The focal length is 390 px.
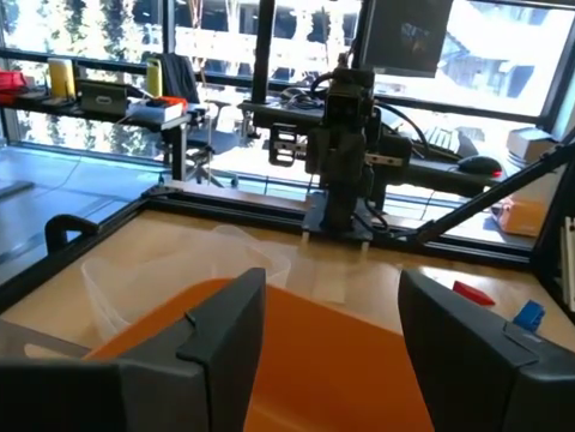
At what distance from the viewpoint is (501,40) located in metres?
3.051

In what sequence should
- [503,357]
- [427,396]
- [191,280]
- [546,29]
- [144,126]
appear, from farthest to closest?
1. [546,29]
2. [144,126]
3. [191,280]
4. [427,396]
5. [503,357]

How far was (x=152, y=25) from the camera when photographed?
323.3cm

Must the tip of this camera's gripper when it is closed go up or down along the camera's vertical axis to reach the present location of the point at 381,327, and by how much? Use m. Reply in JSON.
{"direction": "down", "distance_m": 0.067}

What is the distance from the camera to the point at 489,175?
1030 mm

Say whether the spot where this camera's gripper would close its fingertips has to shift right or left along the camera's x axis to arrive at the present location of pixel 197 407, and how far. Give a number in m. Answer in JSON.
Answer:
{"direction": "left", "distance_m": 0.025}

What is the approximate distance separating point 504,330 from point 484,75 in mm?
3674

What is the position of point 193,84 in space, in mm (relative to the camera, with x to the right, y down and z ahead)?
(-732, -1023, 3038)

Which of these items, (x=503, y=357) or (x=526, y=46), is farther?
(x=526, y=46)

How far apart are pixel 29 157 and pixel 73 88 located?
1.861 m

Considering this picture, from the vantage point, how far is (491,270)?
68.5 cm

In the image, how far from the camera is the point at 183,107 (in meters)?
2.284

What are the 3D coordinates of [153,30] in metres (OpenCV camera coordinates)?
(-1.112, -1.543, 3.243)

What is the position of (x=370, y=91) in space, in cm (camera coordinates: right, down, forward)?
(11.2, -16.6, 51.8)

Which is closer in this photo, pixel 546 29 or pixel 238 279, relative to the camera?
pixel 238 279

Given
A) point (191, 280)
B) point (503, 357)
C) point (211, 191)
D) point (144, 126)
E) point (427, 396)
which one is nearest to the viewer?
point (503, 357)

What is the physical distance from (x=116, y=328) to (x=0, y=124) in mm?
4166

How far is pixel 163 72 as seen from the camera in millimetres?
2681

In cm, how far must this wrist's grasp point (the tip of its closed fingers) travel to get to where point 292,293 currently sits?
22.4

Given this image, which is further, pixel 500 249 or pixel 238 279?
pixel 500 249

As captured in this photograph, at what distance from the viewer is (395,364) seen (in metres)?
0.303

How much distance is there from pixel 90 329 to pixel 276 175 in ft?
9.296

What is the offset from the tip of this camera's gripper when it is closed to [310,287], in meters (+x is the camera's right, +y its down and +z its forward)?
(0.023, 0.087, 0.472)

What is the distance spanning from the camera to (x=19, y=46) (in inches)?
135.38

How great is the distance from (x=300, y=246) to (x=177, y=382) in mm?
651

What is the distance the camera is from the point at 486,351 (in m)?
0.063

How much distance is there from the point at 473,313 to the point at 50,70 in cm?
261.0
